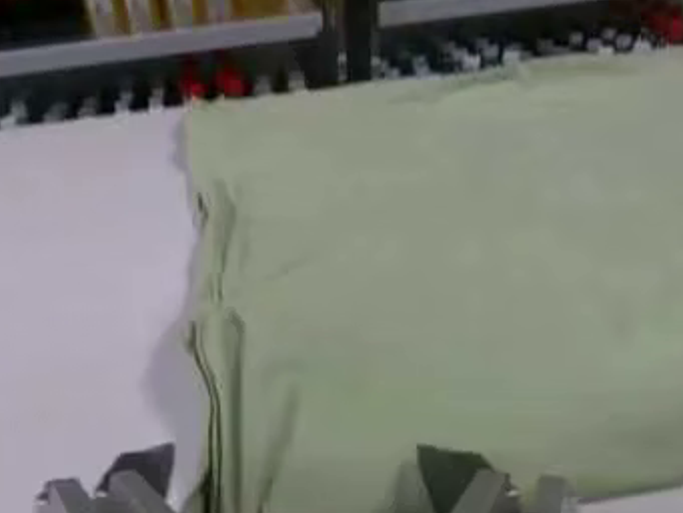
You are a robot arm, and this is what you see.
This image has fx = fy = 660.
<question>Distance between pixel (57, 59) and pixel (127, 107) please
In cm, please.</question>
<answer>Looks like 16.2 cm.</answer>
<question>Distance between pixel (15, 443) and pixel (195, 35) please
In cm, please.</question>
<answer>Looks like 108.6 cm.</answer>
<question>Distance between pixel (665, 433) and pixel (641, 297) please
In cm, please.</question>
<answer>Looks like 8.3 cm.</answer>
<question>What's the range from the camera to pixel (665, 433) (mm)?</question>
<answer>That's 274 mm.</answer>
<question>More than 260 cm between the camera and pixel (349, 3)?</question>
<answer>No.</answer>
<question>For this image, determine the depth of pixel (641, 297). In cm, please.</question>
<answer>About 33.7 cm from the camera.</answer>
